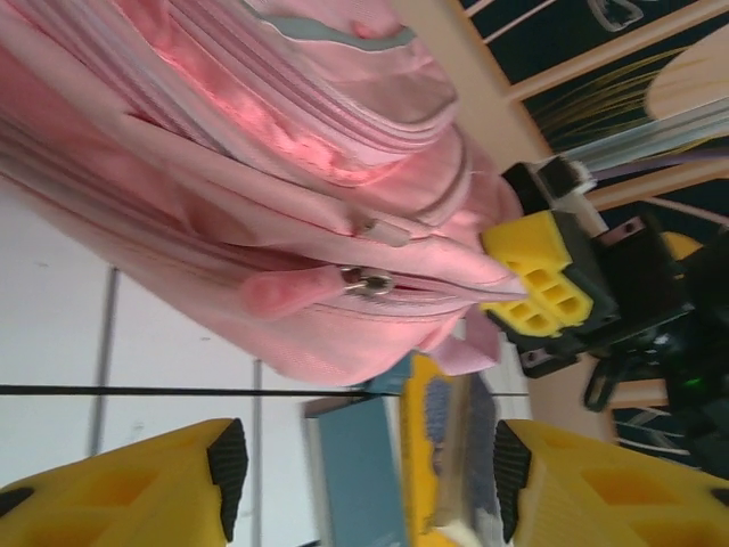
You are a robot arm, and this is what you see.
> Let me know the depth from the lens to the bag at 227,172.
Somewhere near 12cm.
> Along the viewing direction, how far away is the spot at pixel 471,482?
It's about 44cm away.
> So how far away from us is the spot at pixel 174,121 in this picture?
That's 12cm.
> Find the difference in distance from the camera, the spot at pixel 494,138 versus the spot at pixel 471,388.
Around 28cm, I think.
